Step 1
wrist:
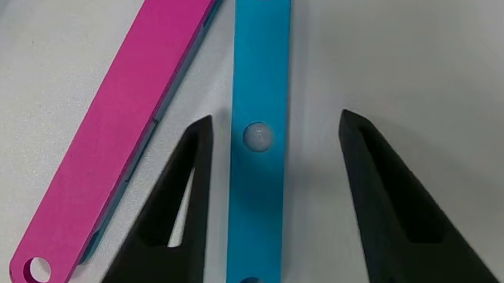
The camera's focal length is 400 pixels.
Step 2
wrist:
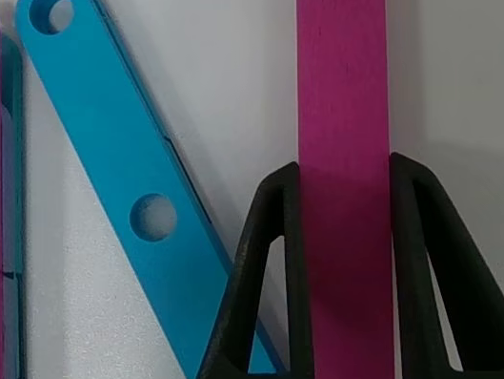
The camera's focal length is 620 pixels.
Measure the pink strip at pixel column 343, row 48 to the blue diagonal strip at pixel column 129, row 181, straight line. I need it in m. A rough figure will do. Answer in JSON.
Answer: {"result_m": 0.05}
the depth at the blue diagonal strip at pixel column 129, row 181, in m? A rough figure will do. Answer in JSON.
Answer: {"result_m": 0.13}
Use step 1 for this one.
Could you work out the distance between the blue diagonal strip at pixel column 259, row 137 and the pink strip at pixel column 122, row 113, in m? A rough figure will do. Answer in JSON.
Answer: {"result_m": 0.04}
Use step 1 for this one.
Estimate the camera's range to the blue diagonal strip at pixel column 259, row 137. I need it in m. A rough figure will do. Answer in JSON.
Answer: {"result_m": 0.13}
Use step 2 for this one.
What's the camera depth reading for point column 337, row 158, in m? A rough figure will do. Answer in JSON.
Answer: {"result_m": 0.12}
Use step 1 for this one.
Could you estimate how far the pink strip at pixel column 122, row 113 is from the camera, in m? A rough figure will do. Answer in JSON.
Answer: {"result_m": 0.13}
